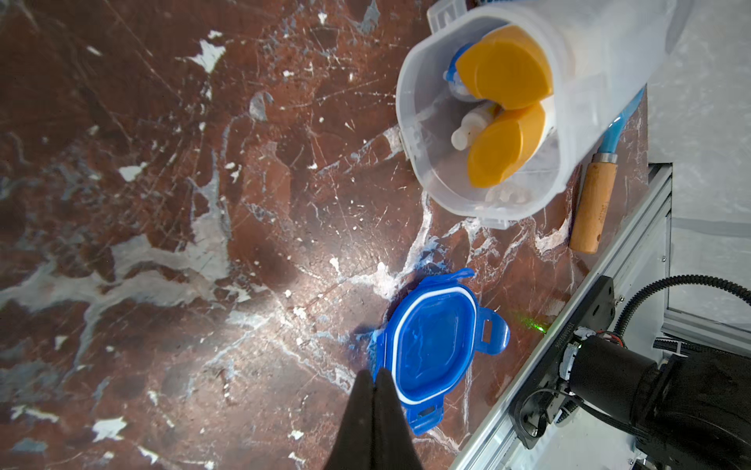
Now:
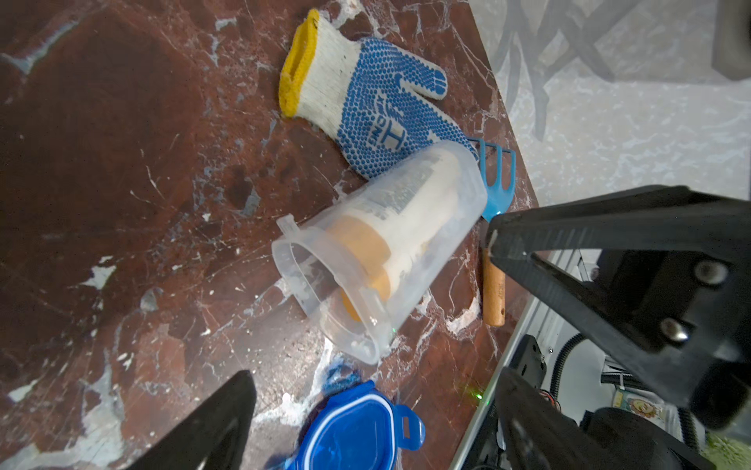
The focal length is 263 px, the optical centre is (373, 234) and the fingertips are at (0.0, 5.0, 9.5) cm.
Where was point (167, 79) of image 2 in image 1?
out of view
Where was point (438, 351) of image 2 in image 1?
[522, 266]
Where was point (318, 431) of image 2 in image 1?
[410, 309]
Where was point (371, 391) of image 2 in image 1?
[460, 283]
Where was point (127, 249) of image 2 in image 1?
[237, 30]
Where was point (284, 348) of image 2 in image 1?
[385, 212]
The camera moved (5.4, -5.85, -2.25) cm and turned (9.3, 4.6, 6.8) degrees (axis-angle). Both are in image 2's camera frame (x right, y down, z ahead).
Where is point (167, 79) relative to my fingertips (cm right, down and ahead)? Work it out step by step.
In image 1: out of view, so can't triangulate
Estimated depth ≈ 14.4 cm
Right of the camera ≈ -11.3 cm
Down from the camera ≈ -8.0 cm
Offset = (right, down, depth) - fingertips = (-11.3, -8.0, 14.4) - (0.0, 5.0, 9.5) = (-11.3, -13.0, 4.9) cm
Between the fingers? no
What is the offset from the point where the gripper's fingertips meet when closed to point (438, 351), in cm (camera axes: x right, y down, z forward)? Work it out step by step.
In image 1: (522, 266)
Lens distortion: small
Without the rotation = (522, 266) rotated by (-9.3, -4.6, -6.8) degrees = (504, 292)
Disparity in x = 504 - 438 = 66 px
Pixels from centre = 504 - 373 = 131 px
Depth = (focal length × move right - pixels from centre × move ahead) / disparity = (263 × 5.4 - 131 × (-2.25)) / 66 = (1420.2 - (-294.75)) / 66 = 1714.95 / 66 = 26.0 cm
Right of the camera ≈ 6.5 cm
Down from the camera ≈ 10.9 cm
Offset = (right, down, depth) - fingertips = (6.5, 10.9, 26.0) - (0.0, 5.0, 9.5) = (6.5, 5.9, 16.5) cm
Between the fingers? no
